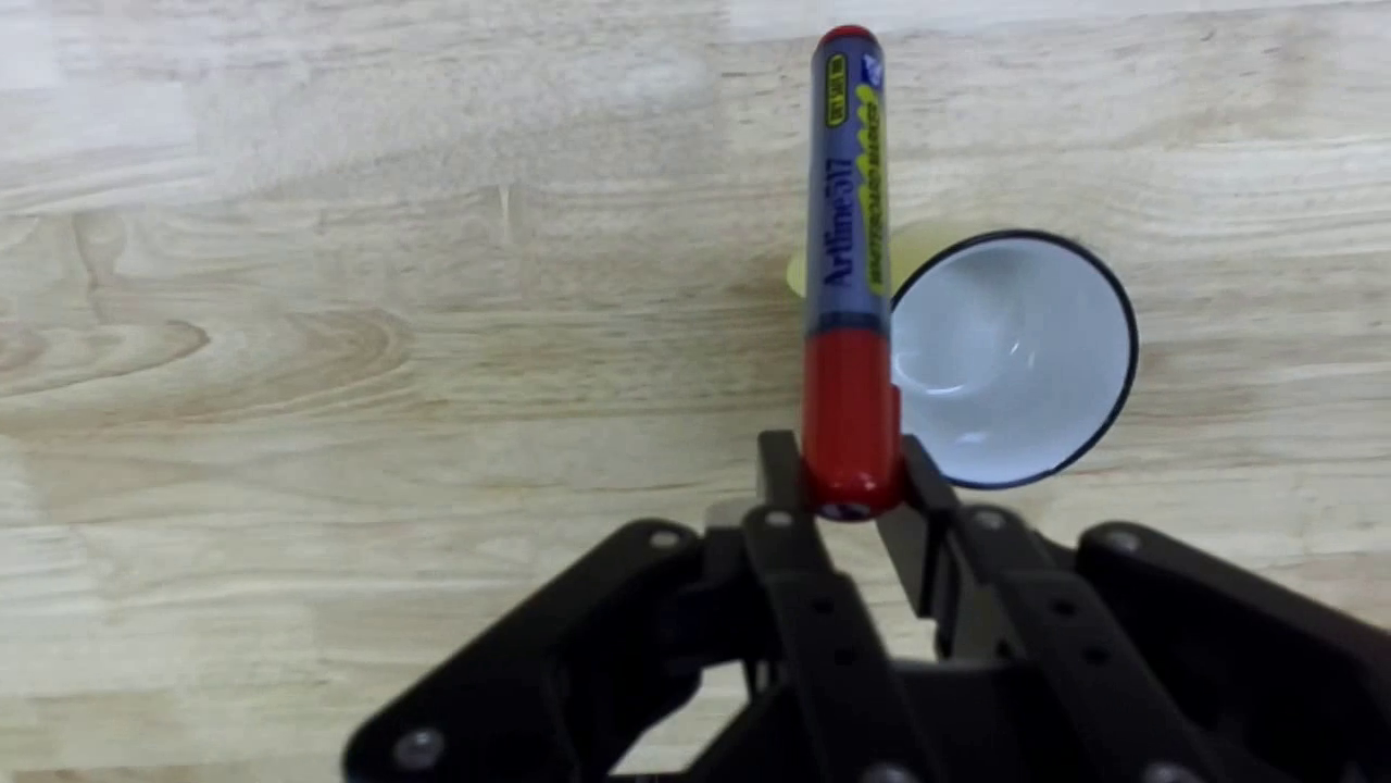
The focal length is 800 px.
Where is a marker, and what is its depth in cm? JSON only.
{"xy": [848, 393], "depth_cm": 15.5}
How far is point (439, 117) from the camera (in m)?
0.343
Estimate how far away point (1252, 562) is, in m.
0.409
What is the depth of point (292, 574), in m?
0.418
